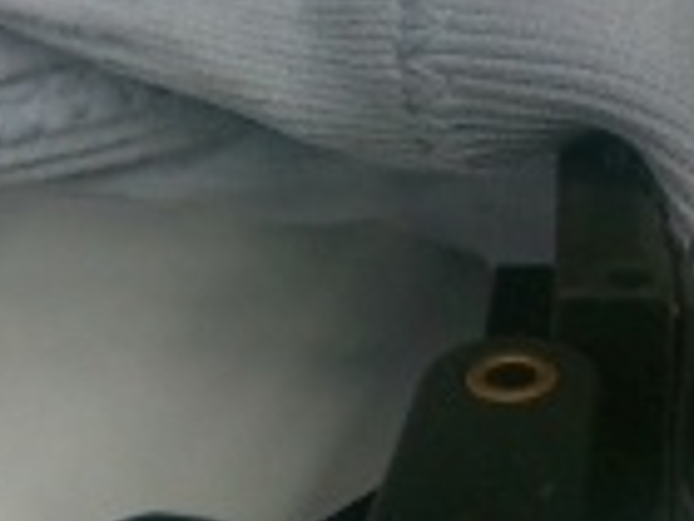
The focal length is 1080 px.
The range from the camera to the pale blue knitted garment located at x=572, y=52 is 9 cm.
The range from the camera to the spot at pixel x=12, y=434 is 20 cm.
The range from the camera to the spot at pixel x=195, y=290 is 20 cm.
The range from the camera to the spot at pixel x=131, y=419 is 20 cm.
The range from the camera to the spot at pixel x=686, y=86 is 9 cm.
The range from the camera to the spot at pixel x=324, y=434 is 19 cm.
